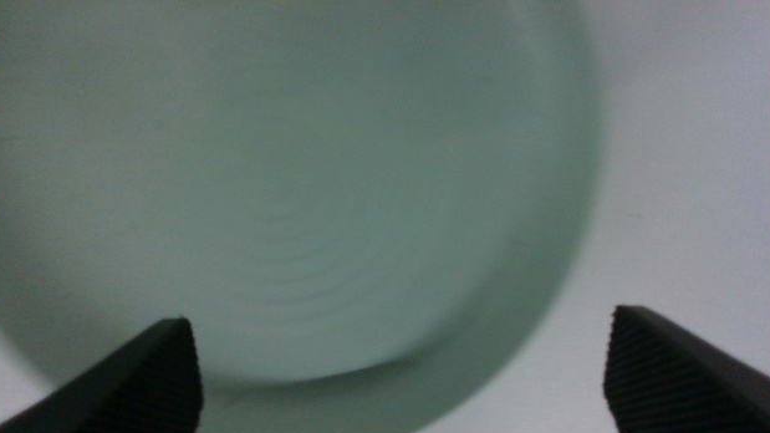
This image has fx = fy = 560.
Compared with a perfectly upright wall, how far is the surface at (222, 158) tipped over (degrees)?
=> 87
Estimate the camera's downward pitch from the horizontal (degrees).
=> 76
